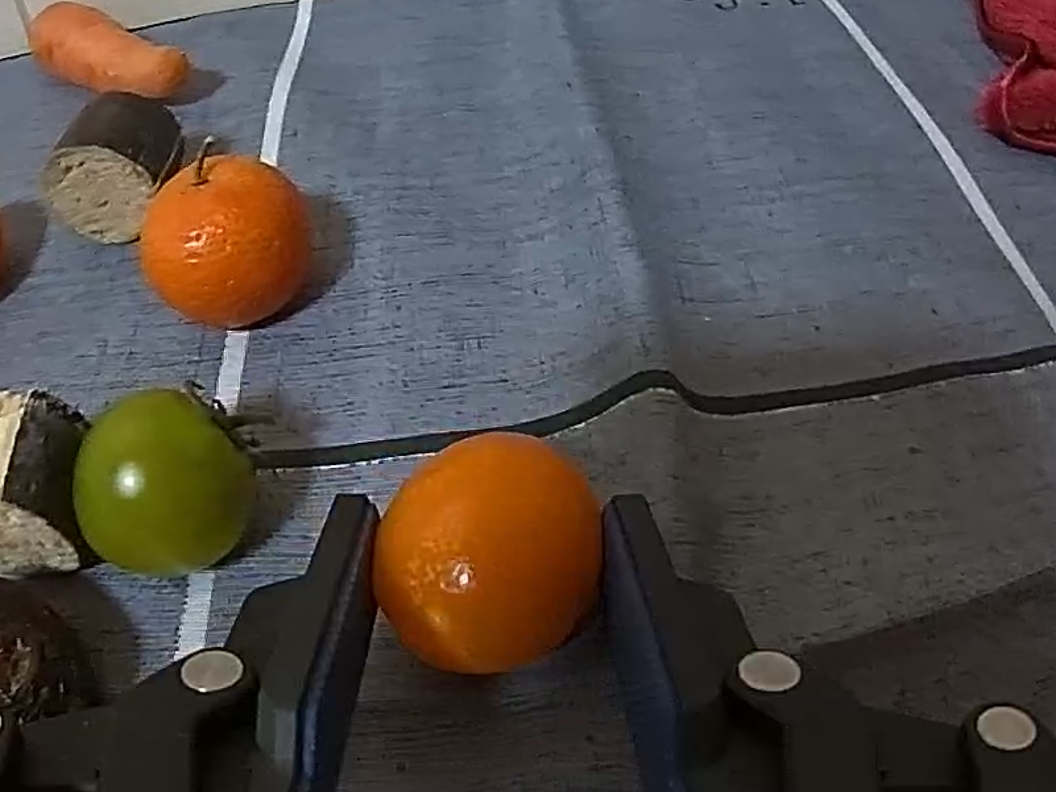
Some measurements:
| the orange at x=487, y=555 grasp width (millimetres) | 32 |
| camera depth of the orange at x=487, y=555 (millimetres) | 104 |
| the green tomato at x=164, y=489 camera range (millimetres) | 122 |
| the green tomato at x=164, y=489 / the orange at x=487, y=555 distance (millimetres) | 56 |
